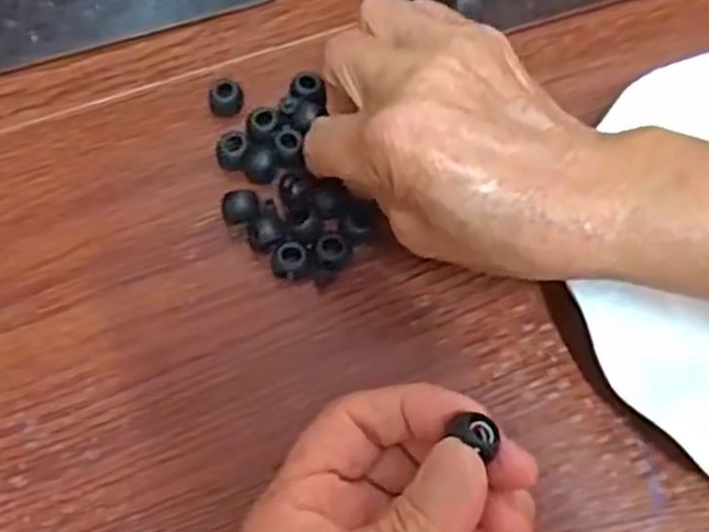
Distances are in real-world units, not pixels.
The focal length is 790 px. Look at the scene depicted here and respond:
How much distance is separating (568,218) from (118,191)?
0.178 metres

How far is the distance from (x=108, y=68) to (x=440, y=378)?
0.675 feet

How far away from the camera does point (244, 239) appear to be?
320mm

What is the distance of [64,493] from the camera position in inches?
11.08

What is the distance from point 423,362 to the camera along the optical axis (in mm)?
315

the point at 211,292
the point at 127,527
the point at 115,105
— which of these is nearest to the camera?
the point at 127,527

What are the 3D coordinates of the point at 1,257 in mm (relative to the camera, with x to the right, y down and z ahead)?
(-137, -3, 294)

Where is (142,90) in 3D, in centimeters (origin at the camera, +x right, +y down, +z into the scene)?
(-9.7, -8.0, 35.2)

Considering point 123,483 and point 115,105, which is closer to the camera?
point 123,483

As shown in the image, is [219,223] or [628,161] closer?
[628,161]

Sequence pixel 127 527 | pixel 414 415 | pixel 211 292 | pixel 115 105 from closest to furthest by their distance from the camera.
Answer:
1. pixel 414 415
2. pixel 127 527
3. pixel 211 292
4. pixel 115 105

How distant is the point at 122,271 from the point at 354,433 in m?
0.117

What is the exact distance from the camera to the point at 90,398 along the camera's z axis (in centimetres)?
29.1

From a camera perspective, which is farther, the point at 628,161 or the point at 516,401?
the point at 516,401

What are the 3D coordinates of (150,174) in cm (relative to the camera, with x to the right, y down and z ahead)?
(-8.7, -3.9, 32.7)

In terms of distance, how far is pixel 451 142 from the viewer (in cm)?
24.9

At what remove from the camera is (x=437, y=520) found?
0.726 ft

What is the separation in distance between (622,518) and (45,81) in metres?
0.301

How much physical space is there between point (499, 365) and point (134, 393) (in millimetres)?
142

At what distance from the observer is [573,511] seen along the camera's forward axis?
0.288m

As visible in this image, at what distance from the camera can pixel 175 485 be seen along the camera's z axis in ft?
0.925

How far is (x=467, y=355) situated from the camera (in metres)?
0.319

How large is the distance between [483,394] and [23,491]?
0.584 ft
